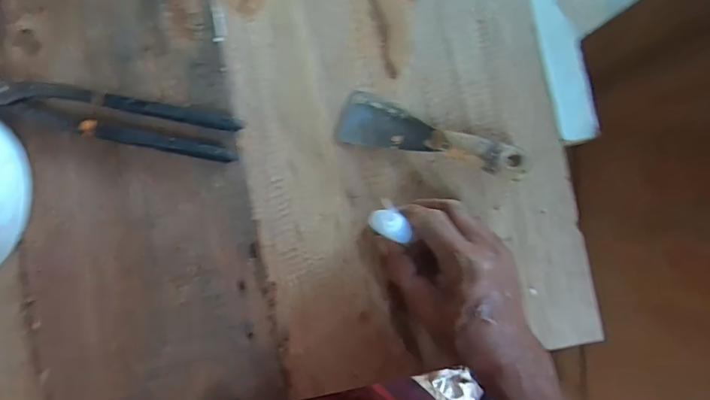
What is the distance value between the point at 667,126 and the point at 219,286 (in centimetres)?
90.1

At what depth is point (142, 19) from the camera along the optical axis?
1.314ft

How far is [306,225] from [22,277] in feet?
0.777

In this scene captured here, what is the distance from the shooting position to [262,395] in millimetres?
380

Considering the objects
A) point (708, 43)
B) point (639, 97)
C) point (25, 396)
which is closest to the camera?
point (25, 396)

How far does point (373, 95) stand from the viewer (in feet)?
1.322

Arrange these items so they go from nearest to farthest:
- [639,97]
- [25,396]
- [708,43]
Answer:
[25,396], [708,43], [639,97]

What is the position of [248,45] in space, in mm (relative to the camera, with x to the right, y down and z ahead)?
(-94, -136, 402)

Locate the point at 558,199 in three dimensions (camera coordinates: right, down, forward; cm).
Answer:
(17.9, 0.0, 40.3)

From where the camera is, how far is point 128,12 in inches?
15.76

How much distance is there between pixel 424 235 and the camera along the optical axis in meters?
0.338

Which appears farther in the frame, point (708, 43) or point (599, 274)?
point (599, 274)

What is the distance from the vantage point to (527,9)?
41.4 centimetres

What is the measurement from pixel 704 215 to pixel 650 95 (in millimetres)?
264

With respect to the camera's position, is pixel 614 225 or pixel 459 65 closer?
pixel 459 65

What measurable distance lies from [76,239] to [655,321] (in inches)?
38.41

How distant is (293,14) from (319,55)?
0.043 metres

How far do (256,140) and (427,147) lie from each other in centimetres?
14.7

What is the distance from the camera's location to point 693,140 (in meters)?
0.832

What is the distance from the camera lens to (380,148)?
0.398m

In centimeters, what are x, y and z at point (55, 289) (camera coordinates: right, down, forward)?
(-24.9, 7.5, 38.0)

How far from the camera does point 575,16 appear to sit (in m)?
1.224

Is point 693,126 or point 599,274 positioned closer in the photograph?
point 693,126
